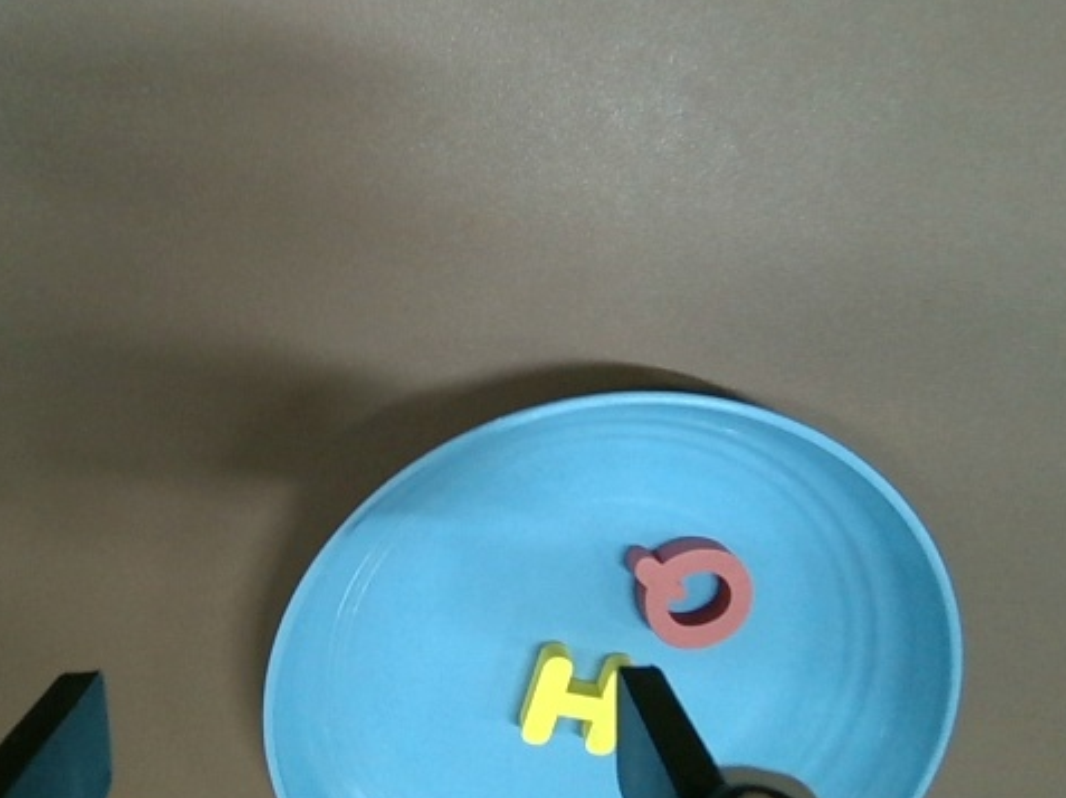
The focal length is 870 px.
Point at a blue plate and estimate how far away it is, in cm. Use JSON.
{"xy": [416, 723], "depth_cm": 26.3}
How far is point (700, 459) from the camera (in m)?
0.24
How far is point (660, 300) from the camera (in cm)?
23.2
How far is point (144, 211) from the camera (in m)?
0.22
